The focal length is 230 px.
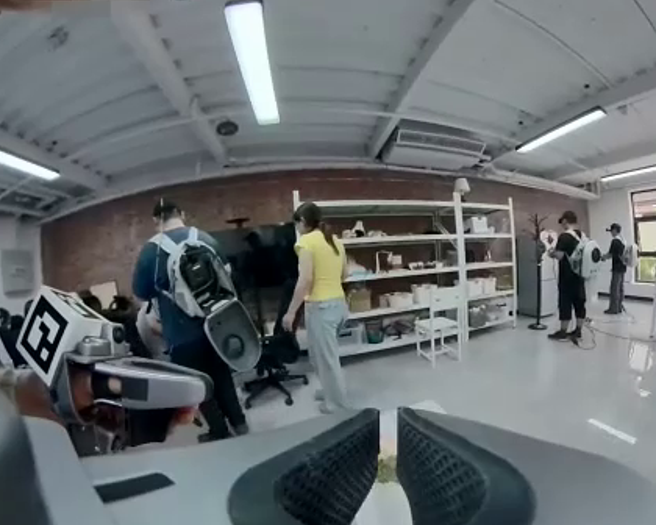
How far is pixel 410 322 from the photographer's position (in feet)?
10.15

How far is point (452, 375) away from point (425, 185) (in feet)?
9.14

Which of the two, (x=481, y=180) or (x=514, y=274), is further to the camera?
(x=481, y=180)

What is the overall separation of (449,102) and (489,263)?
2.19 metres

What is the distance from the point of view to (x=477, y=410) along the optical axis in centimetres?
131.8

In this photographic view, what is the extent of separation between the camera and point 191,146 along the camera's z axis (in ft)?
9.23

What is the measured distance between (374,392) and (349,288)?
122.1 cm

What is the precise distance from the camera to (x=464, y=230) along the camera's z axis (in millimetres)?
2961

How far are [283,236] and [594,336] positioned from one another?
4.31 meters

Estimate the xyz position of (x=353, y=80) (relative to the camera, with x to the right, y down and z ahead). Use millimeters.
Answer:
(170, -1804, 2049)

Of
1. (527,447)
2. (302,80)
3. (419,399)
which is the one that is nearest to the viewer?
(527,447)

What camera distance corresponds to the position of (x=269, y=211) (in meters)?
3.18

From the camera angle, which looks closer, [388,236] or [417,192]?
[388,236]

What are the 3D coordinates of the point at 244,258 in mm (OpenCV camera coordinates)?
(-976, -54, 2768)

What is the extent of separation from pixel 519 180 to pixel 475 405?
388.5 centimetres

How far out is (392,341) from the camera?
8.778 ft

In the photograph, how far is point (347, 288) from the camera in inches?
109.96

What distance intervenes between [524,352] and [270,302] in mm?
3121

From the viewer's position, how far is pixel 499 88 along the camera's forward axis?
1787 mm

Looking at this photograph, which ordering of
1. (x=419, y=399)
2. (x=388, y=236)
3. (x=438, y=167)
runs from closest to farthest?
(x=419, y=399)
(x=388, y=236)
(x=438, y=167)

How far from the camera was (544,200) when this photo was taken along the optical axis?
11.419 ft

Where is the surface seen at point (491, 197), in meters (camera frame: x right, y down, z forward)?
(2.766, -1.218, 3.400)

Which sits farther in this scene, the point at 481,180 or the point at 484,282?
the point at 481,180
